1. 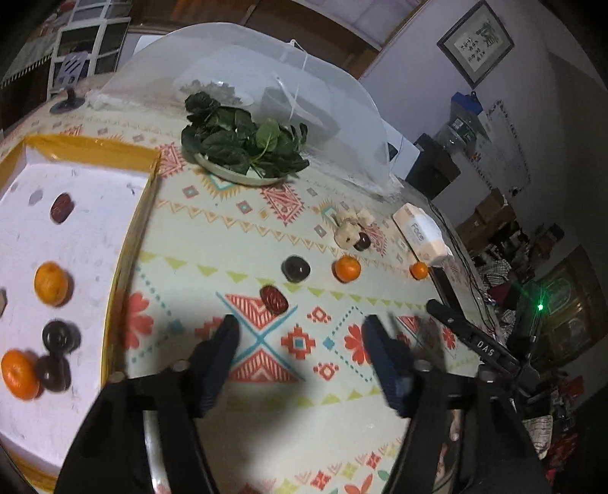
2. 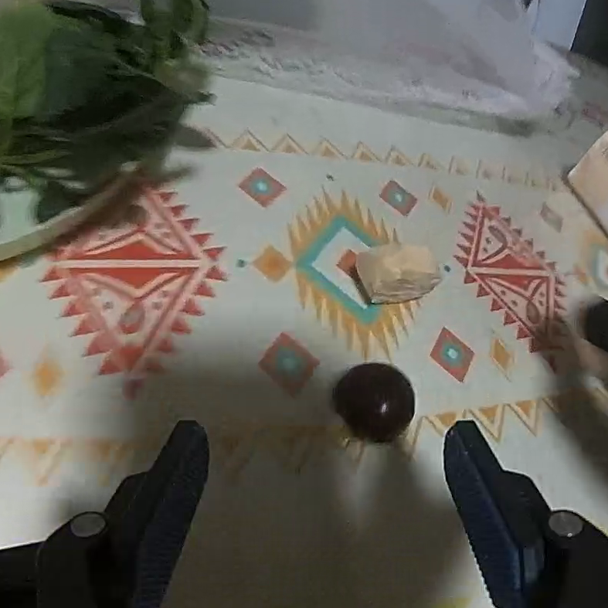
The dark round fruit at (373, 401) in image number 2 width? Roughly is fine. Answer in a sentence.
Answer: The dark round fruit at (373, 401) in image number 2 is roughly 1 inch across.
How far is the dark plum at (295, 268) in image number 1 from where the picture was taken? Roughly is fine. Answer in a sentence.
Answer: The camera sees the dark plum at (295, 268) in image number 1 at a depth of 9 inches.
